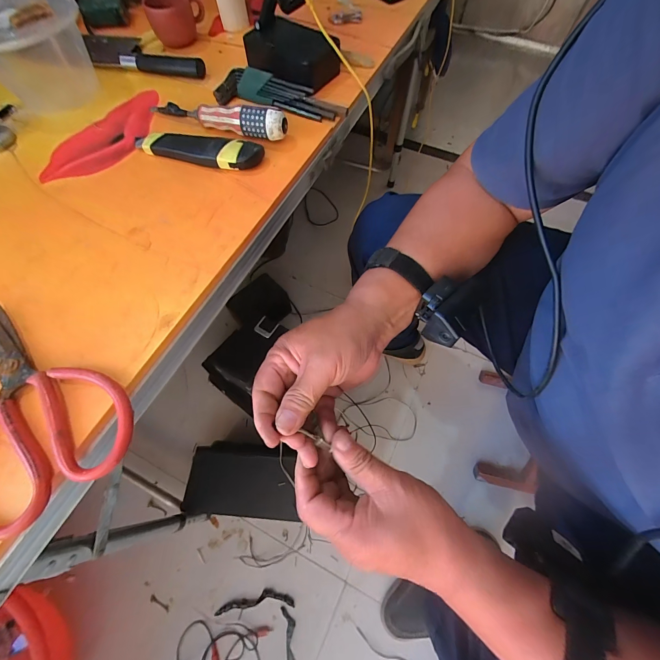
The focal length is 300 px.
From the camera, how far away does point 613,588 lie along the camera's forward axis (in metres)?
0.231

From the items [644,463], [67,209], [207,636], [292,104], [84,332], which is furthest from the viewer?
[207,636]

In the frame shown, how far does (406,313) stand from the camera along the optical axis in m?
0.278

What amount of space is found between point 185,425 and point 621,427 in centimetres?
80.8

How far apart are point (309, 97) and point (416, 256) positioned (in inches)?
11.05

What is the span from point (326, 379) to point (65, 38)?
0.536 meters

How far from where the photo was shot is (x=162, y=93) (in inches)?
16.61

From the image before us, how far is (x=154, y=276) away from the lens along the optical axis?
0.952ft

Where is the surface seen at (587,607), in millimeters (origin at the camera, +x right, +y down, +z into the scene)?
(169, 182, 197)

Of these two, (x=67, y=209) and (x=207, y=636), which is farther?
(x=207, y=636)

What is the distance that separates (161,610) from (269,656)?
0.227 meters

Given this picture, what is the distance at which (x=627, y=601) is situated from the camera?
0.224 metres

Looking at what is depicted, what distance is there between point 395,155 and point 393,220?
0.751m

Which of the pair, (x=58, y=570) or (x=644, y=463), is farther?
(x=58, y=570)

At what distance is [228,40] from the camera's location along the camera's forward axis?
47.7 centimetres

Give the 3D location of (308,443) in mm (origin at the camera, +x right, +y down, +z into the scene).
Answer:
(-17, 90, 237)

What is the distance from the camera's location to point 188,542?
24.87 inches

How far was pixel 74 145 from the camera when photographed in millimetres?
361

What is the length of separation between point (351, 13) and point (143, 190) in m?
0.455

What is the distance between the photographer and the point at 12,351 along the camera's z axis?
0.239 m

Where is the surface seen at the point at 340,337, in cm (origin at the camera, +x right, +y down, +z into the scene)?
(0.8, 0.6, 23.7)

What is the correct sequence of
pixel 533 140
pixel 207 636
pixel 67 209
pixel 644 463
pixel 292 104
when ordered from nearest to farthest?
1. pixel 644 463
2. pixel 533 140
3. pixel 67 209
4. pixel 292 104
5. pixel 207 636
